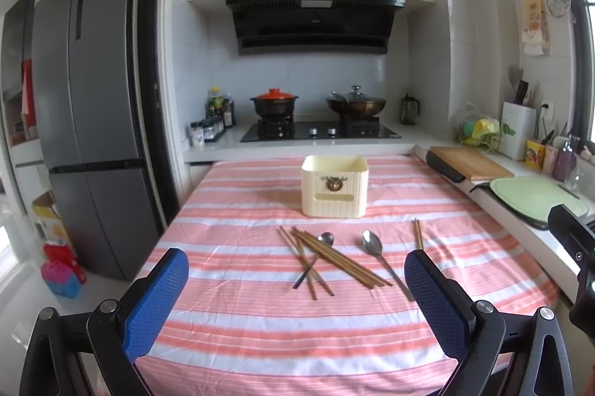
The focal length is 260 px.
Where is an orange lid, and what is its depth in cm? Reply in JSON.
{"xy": [275, 94], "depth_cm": 125.0}
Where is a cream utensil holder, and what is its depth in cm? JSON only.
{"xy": [335, 182], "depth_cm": 60.6}
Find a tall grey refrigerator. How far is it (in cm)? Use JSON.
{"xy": [96, 156], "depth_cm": 99.2}
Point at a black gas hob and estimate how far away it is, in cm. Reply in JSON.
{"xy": [265, 130], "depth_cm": 126.9}
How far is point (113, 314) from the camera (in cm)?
6.0
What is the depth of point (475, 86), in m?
1.031
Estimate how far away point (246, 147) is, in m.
1.064
